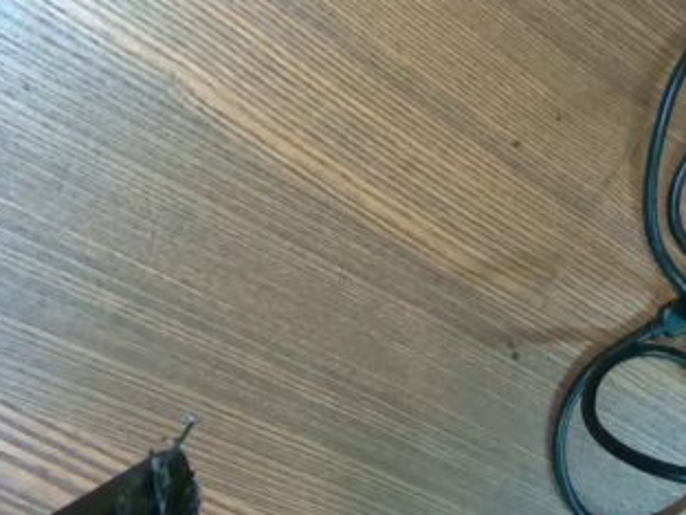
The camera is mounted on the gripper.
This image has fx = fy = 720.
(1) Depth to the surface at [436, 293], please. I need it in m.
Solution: Close to 0.287 m.
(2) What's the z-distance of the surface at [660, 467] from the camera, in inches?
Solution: Approximately 12.1 in.
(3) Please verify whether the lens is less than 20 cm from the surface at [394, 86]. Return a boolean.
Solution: false
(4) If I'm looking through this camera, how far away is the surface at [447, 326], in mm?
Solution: That's 290 mm.
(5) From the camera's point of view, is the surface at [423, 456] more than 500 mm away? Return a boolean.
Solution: false
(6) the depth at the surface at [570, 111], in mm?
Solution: Maybe 281 mm.
